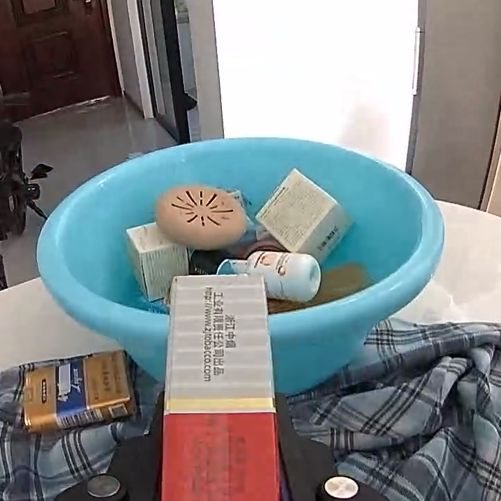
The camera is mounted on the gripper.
Operator: Determine the physical width of the tan round disc. Reply in plain English.
Robot: Somewhere near 7.8 cm.
